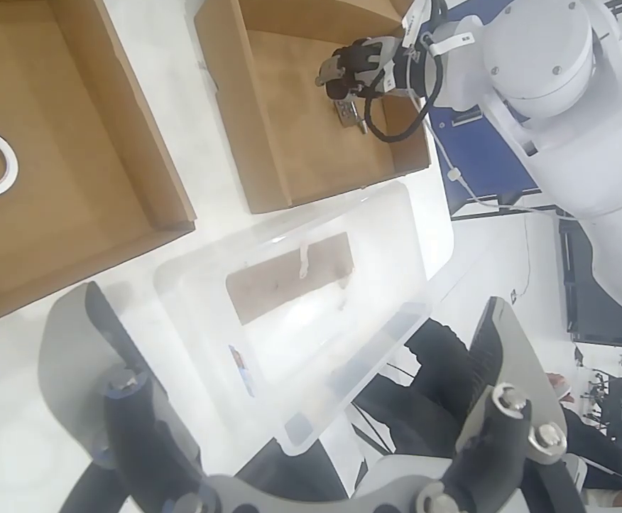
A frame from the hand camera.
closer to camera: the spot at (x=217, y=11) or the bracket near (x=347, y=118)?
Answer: the spot at (x=217, y=11)
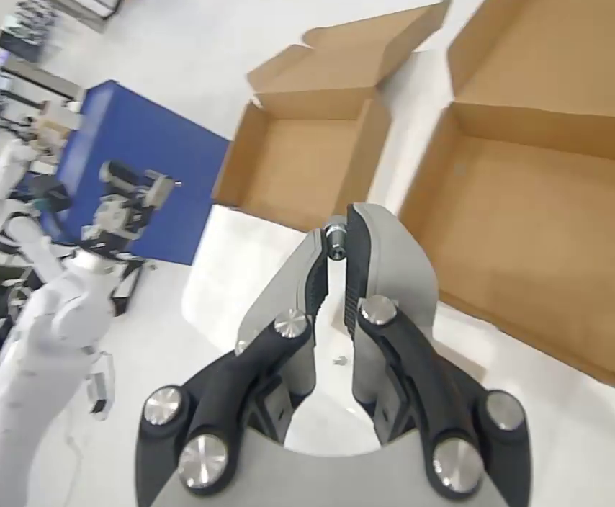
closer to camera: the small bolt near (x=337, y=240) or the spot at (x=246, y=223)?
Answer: the small bolt near (x=337, y=240)
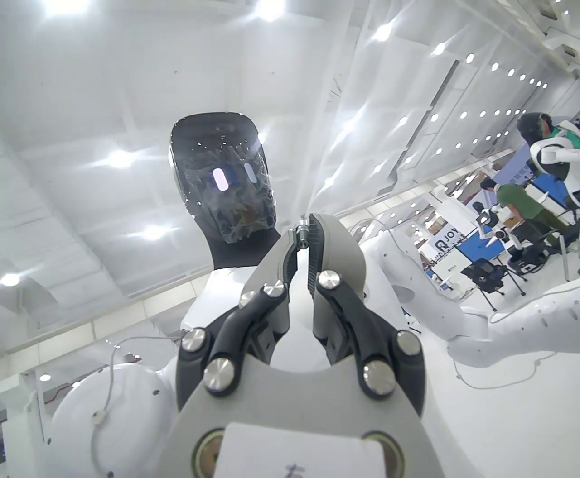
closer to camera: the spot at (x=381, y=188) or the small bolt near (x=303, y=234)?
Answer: the small bolt near (x=303, y=234)
